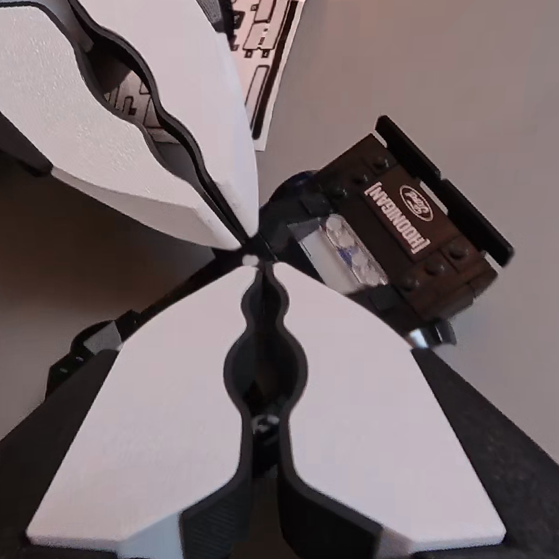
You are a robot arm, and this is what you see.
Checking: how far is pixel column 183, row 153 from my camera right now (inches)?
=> Pixel column 183, row 153 lies at roughly 9.5 in from the camera.
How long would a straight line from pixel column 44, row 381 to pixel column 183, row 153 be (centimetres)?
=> A straight line from pixel column 44, row 381 to pixel column 183, row 153 would be 12.4 cm long.
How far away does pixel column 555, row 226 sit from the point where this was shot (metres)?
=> The range from the camera to pixel column 555, row 226 is 0.162 m.
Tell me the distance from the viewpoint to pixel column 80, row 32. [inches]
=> Measured from the camera, pixel column 80, row 32 is 6.3 in away.
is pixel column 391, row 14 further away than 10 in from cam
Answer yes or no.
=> no
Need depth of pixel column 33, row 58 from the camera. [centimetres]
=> Pixel column 33, row 58 lies at roughly 13.1 cm from the camera.
